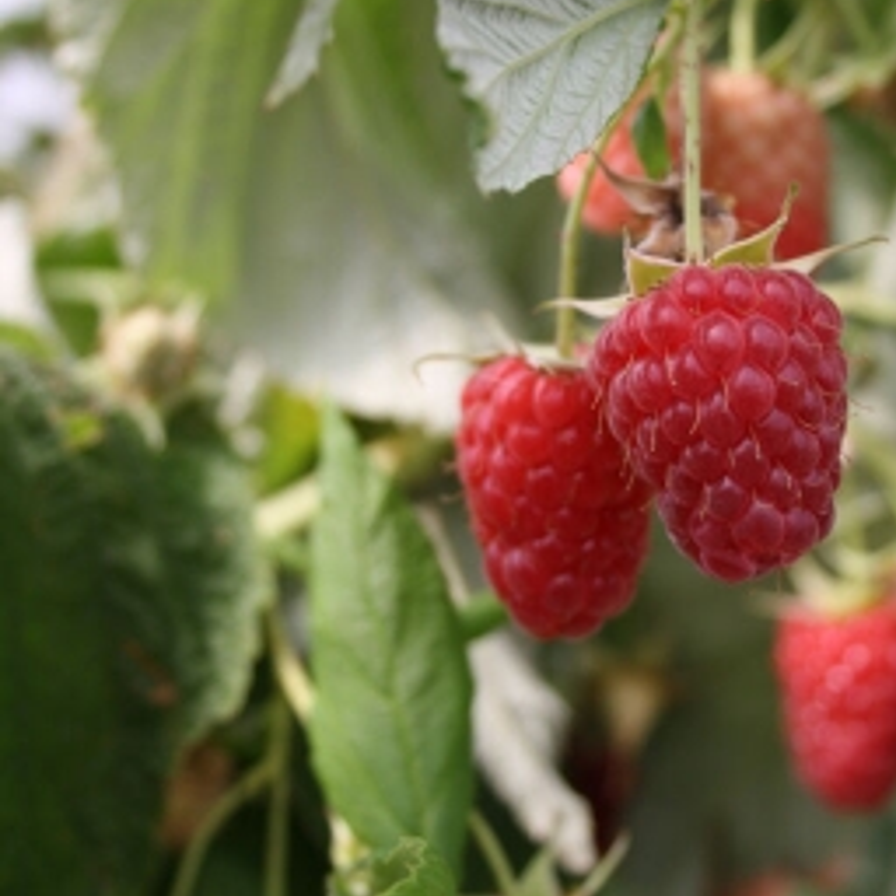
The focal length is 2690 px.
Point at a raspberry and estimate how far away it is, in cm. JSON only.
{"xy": [729, 411], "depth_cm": 20.8}
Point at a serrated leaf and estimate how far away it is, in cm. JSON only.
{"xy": [225, 36], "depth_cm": 31.5}
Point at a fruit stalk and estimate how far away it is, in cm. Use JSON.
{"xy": [691, 131], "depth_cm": 21.3}
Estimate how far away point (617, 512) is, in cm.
22.6
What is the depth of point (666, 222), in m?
0.221
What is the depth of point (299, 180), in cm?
33.2
